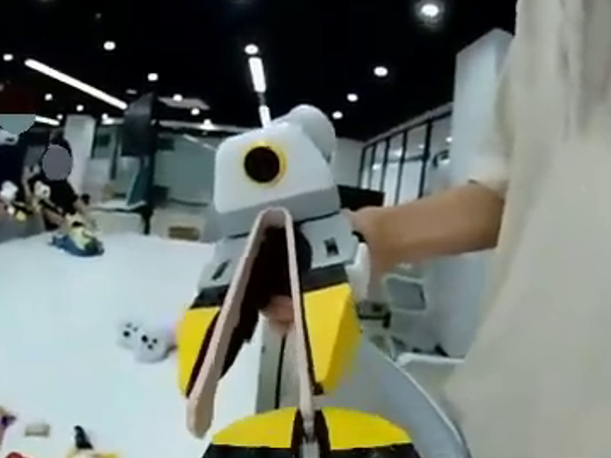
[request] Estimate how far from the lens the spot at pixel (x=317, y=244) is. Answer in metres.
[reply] 0.197 m
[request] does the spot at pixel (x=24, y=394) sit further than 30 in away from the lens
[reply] no
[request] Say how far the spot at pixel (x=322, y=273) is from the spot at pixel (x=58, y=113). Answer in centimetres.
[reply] 620.8 cm
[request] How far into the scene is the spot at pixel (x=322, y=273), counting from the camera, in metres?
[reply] 0.166 m
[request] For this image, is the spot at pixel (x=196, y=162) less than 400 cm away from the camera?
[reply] no
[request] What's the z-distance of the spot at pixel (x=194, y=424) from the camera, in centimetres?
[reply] 11.3 cm
